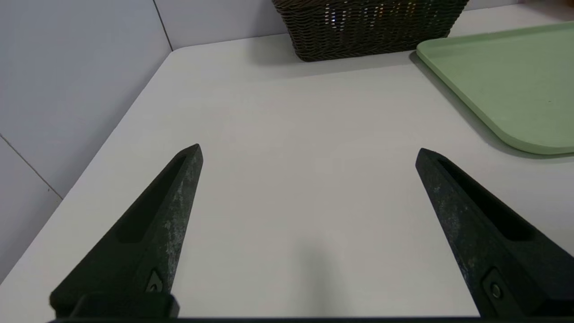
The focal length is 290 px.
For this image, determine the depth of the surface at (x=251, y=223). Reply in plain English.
Along the camera's viewing axis, the surface at (x=251, y=223) is 235 millimetres out.
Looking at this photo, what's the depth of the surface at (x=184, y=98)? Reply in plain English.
The z-distance from the camera to the surface at (x=184, y=98) is 425 millimetres.
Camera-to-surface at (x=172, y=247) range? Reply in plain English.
Along the camera's viewing axis, the surface at (x=172, y=247) is 89 millimetres out.
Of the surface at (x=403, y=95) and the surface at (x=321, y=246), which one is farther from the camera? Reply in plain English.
Of the surface at (x=321, y=246) and the surface at (x=403, y=95), the more distant from the viewpoint is the surface at (x=403, y=95).
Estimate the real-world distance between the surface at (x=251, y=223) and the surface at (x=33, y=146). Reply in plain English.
Measured in 3D, the distance from the surface at (x=251, y=223) to the surface at (x=33, y=146) is 230 millimetres.
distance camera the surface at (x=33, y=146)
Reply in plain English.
The camera sees the surface at (x=33, y=146) at a depth of 276 millimetres.
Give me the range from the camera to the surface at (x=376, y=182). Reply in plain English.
The picture puts the surface at (x=376, y=182) at a depth of 252 millimetres.
